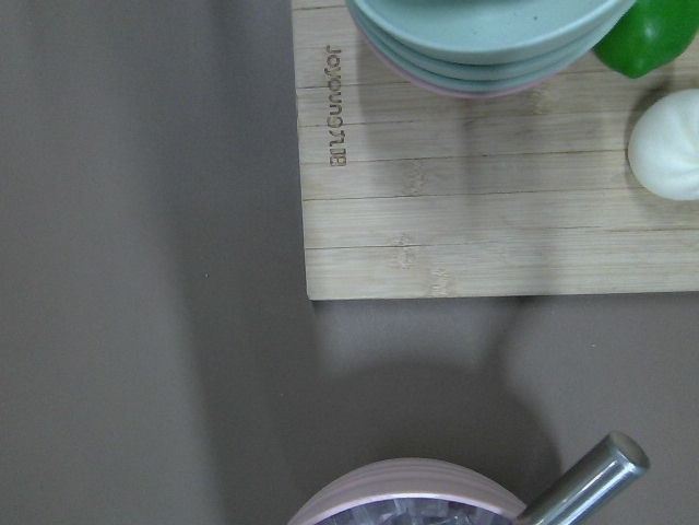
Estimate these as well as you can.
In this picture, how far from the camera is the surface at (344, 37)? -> 0.300 m
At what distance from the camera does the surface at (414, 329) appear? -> 0.336 m
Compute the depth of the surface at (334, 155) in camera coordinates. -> 0.311 m
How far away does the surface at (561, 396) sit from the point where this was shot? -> 0.335 m
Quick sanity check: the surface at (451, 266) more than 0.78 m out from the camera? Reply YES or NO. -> NO
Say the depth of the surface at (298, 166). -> 0.325 m
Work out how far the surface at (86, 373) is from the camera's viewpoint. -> 0.360 m
